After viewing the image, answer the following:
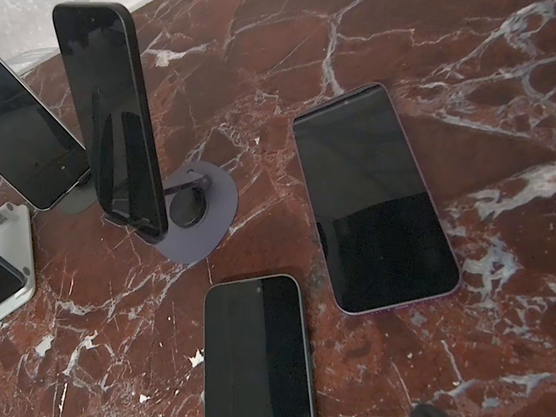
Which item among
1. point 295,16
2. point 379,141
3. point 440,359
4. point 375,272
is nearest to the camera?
point 440,359

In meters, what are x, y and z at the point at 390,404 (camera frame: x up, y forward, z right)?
(-0.100, 0.264, 0.058)

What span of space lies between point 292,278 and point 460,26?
0.208 meters

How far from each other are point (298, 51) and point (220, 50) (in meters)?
0.085

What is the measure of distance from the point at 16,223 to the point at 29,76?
236 mm

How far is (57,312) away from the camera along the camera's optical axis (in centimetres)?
36.6

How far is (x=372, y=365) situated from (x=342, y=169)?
0.391 ft

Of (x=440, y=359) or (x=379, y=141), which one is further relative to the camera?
(x=379, y=141)

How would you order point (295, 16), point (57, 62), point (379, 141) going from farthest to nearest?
point (57, 62) → point (295, 16) → point (379, 141)

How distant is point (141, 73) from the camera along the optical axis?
23.1cm

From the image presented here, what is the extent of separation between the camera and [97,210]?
0.397 m

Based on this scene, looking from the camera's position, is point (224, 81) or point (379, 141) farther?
point (224, 81)

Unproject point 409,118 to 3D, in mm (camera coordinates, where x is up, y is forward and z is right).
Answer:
(60, 324, 87)

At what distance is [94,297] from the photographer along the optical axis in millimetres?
358

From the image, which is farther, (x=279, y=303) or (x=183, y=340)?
(x=183, y=340)

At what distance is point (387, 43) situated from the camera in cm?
35.3

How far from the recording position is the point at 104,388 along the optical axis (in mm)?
322

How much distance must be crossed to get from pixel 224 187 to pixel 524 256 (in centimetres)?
19.8

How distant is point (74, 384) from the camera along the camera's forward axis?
0.333 meters

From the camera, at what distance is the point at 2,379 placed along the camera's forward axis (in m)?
0.359

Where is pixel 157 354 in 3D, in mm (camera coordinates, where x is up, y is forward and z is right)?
(-102, 318, -93)

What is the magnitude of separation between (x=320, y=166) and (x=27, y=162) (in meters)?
0.250

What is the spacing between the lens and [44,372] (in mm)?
346
